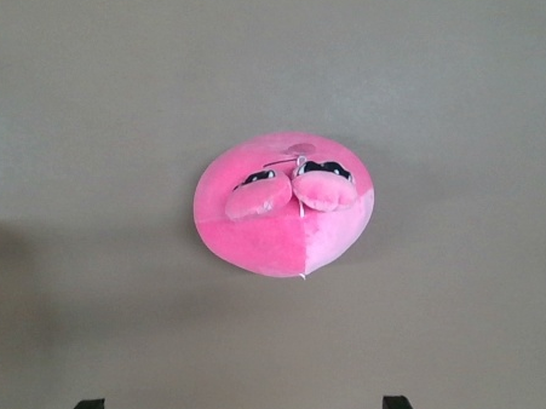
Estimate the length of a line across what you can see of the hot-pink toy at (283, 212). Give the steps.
Real span ≈ 14.7 cm
Edge pixels: (283, 133), (283, 276)
Span in pixels = 276 − 133 = 143 px
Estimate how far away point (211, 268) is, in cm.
57.8
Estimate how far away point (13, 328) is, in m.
0.586
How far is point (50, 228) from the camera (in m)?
0.567
